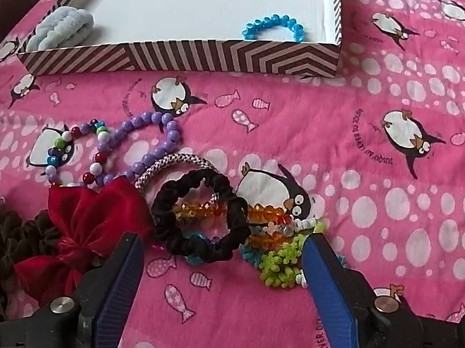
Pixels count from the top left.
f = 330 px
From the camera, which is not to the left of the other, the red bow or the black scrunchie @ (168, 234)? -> The black scrunchie
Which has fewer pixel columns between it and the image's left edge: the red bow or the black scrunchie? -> The red bow
